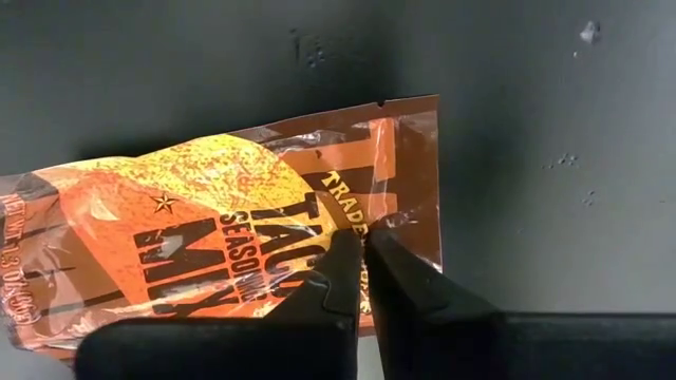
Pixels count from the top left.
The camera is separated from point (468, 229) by 12.1 cm.
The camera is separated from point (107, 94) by 10.5 cm.
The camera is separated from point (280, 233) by 10.6 cm.
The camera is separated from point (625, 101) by 10.5 cm.
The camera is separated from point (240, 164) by 10.0 cm.
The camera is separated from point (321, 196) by 10.3 cm.
